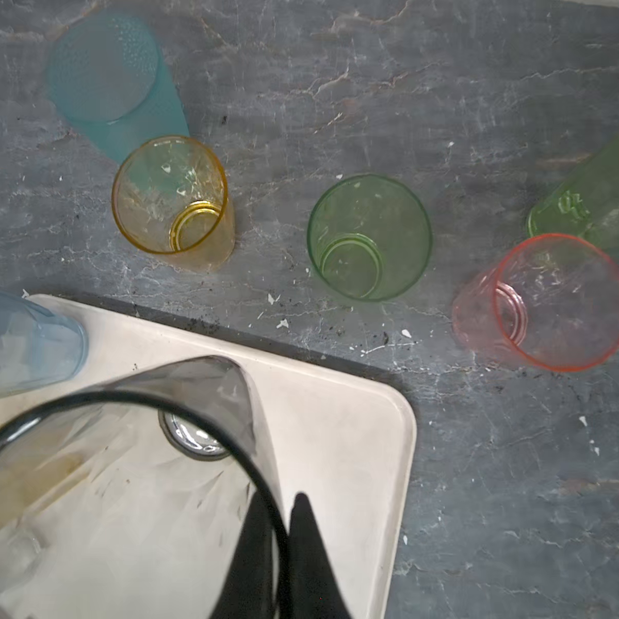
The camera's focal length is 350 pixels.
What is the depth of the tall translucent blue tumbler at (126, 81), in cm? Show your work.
True span ≈ 7.8 cm
Edges: (58, 109), (166, 65)
Apparent span = √((166 - 58)² + (109 - 65)²) = 117 px
Distance = focal length · true span / apparent span = 350 · 7.8 / 117 = 23.3 cm
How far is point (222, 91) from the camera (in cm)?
35.4
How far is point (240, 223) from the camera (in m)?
0.335
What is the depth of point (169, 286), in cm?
33.1
